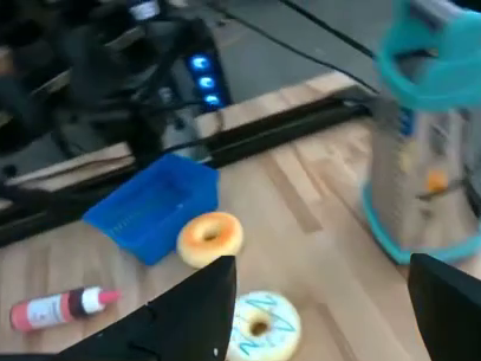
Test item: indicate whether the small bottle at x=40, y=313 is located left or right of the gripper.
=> left
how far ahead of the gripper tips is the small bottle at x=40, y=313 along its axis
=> 10.3 inches
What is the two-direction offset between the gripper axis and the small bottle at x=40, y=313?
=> left by 11.5 inches; down by 7.9 inches
